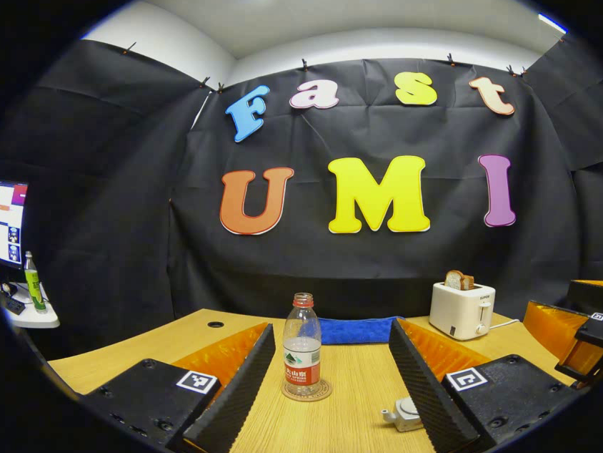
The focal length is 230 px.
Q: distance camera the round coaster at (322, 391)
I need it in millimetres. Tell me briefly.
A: Seen from the camera, the round coaster at (322, 391) lies at a depth of 285 millimetres.
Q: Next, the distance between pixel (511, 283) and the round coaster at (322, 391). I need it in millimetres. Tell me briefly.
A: Measured in 3D, the distance from pixel (511, 283) to the round coaster at (322, 391) is 739 millimetres.
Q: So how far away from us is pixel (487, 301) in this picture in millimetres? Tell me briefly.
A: Pixel (487, 301) lies at roughly 364 millimetres from the camera.
